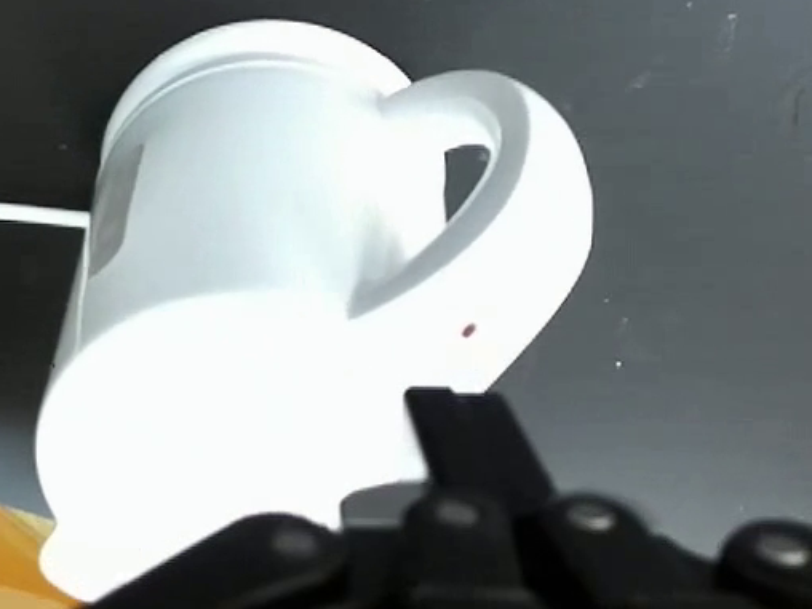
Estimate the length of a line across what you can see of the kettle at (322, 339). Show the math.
Real size: about 12.5 cm
Opposite edges: (74, 283), (494, 379)
Apparent size = sqrt((494 - 74)^2 + (379 - 283)^2) = 431 px
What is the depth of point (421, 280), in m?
0.30
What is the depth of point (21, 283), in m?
0.52
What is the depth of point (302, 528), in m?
0.12
